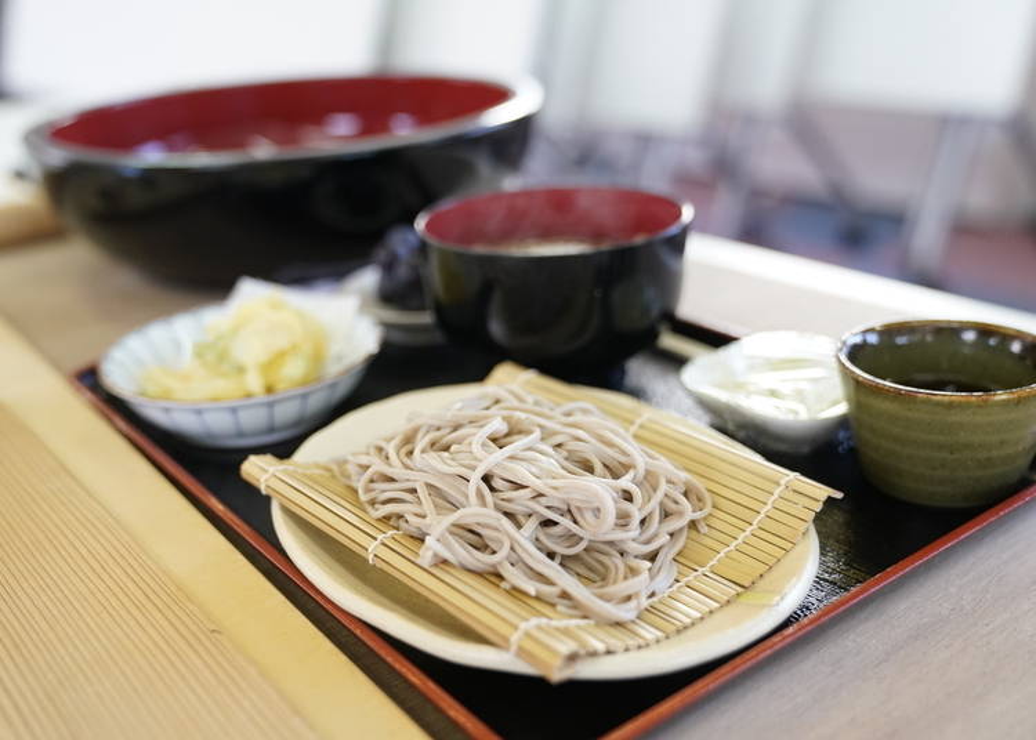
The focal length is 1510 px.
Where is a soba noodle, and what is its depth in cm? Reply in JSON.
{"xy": [536, 500], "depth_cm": 58.8}
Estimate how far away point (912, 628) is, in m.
0.573
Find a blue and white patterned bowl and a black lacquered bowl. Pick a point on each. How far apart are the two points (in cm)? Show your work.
Blue and white patterned bowl: pixel (236, 410), depth ≈ 69.9 cm
Black lacquered bowl: pixel (275, 167), depth ≈ 86.0 cm
Difference across the image ≈ 13.4 cm
Depth difference = 86.0 - 69.9 = 16.1 cm
Distance = sqrt(difference across the image^2 + depth difference^2) = sqrt(13.4^2 + 16.1^2) = 20.9 cm
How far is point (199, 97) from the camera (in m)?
1.093
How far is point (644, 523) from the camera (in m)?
0.591
